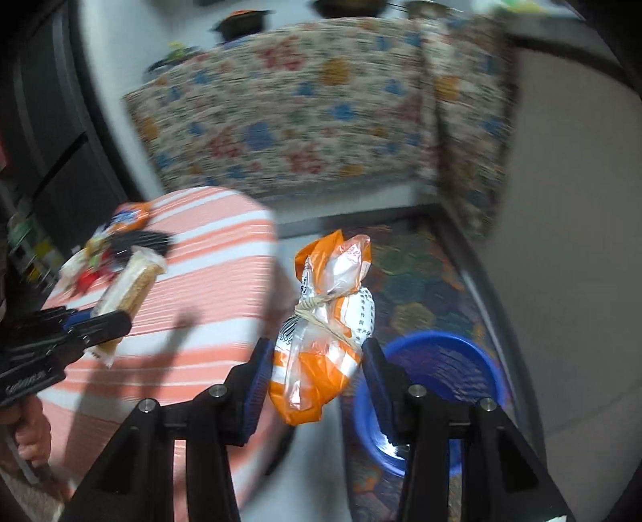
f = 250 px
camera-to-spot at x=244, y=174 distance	73cm
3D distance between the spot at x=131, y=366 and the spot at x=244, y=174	68cm
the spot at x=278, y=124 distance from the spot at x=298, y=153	11cm
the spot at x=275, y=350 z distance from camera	11cm
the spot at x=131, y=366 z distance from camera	19cm
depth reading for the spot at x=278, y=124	61cm
